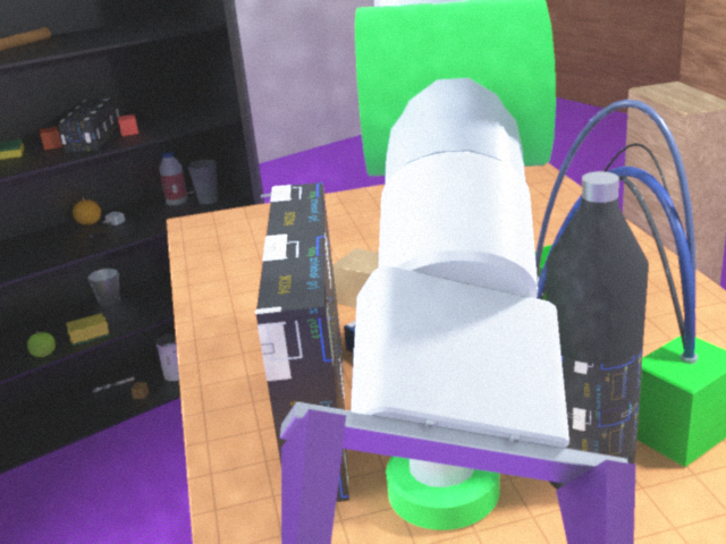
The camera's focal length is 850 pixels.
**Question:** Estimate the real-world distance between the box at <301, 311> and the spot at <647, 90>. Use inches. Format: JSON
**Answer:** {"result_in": 79}

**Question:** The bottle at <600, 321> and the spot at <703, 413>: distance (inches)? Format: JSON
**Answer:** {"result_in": 7}

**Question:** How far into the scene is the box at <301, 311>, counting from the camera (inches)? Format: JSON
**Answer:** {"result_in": 29}

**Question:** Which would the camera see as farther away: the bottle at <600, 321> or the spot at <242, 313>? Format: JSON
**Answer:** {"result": "spot at <242, 313>"}

